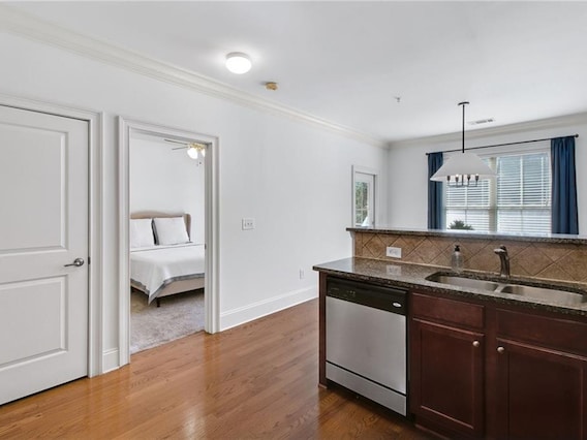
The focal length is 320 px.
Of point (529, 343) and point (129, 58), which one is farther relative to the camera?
point (129, 58)

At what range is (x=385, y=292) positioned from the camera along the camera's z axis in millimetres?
2025

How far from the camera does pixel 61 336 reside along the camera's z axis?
239cm

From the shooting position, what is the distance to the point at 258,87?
3.43 m

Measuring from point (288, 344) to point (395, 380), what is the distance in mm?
1349

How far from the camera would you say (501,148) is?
524cm

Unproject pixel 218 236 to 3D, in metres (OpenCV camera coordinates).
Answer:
(-0.78, 0.17, 3.39)

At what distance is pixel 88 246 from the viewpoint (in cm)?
250

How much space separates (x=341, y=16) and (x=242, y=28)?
0.70 metres

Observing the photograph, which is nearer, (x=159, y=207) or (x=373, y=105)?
(x=373, y=105)

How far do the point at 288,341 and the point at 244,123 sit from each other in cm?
239

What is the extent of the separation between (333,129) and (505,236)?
10.8ft

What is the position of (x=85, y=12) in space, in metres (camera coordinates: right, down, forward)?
(-1.38, -1.37, 2.13)

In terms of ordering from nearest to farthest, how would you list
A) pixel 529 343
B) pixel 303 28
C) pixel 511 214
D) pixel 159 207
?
1. pixel 529 343
2. pixel 303 28
3. pixel 511 214
4. pixel 159 207

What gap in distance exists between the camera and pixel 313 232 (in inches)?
184

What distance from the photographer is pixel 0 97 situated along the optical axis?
2087 millimetres

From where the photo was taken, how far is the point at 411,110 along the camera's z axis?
14.0 ft

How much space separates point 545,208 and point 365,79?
3.72 meters

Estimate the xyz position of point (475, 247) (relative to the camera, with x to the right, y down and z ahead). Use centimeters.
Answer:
(123, 18, 221)

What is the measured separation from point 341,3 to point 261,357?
2.78m

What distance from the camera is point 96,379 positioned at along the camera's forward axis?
249cm

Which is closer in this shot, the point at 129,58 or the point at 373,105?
the point at 129,58

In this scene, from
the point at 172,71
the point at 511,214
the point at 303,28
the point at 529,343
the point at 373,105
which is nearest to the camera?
the point at 529,343
